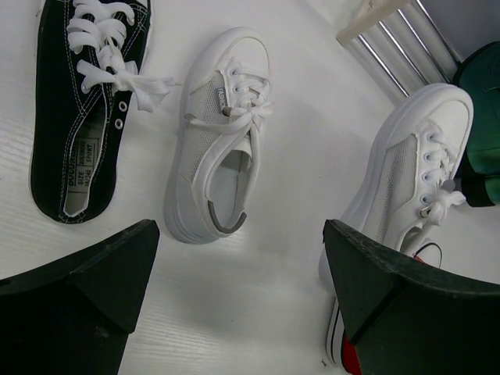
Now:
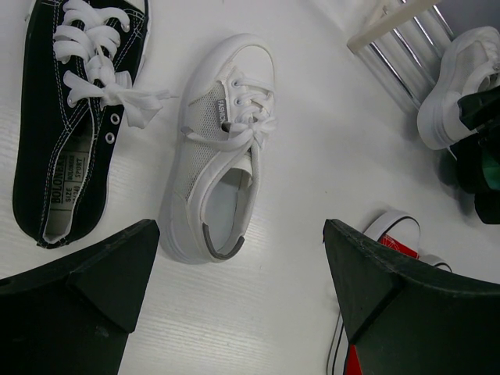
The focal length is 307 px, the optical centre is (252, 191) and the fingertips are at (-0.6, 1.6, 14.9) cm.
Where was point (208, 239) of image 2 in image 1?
[214, 215]
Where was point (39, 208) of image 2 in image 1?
[58, 187]
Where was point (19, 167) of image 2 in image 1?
[36, 152]
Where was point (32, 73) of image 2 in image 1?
[46, 64]
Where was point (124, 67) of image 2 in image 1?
[130, 58]
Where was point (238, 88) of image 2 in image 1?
[236, 77]
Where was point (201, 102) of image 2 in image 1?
[202, 91]
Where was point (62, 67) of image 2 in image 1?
[74, 57]
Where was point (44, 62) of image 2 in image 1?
[57, 54]
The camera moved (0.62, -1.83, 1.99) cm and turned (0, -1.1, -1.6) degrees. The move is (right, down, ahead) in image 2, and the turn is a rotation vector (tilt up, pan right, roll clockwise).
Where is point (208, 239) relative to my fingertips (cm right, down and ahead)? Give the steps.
Same point in image 1: (214, 215)
Lens distortion: small
With the camera's turn undone = (214, 215) rotated by (0, 1.1, 1.6) degrees = (219, 214)
Disparity in y = 214 − 239 = -25 px
Pixels from centre = 214 − 191 = 23 px
Depth = (focal length × move down − pixels from centre × move ahead) / disparity = (307 × (-1.83) − 23 × 1.99) / (-25) = (-561.81 − 45.77) / (-25) = -607.58 / (-25) = 24.3 cm
Right of the camera = (x − centre x) × depth / focal length = (208 − 252) × 24.3 / 307 = -3.5 cm
Down from the camera = (y − centre y) × depth / focal length = (239 − 191) × 24.3 / 307 = 3.8 cm
From the fingertips = (right, down, depth) − fingertips = (-3.5, 3.8, 24.3) − (-0.6, 1.6, 14.9) = (-2.9, 2.2, 9.4) cm
Would closing now pinch that exact spot? no
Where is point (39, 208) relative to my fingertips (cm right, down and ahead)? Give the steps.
Same point in image 1: (58, 187)
Lens distortion: small
With the camera's turn undone = (58, 187) rotated by (0, 1.1, 1.6) degrees = (66, 182)
Disparity in x = 66 − 39 = 27 px
Pixels from centre = 66 − 252 = -186 px
Depth = (focal length × move right − pixels from centre × move ahead) / disparity = (307 × 0.62 − (-186) × 1.99) / 27 = (190.34 − (-370.14)) / 27 = 560.48 / 27 = 20.8 cm
Right of the camera ≈ -14.7 cm
Down from the camera ≈ 1.2 cm
From the fingertips = (right, down, depth) − fingertips = (-14.7, 1.2, 20.8) − (-0.6, 1.6, 14.9) = (-14.1, -0.4, 5.9) cm
Would closing now pinch that exact spot? no
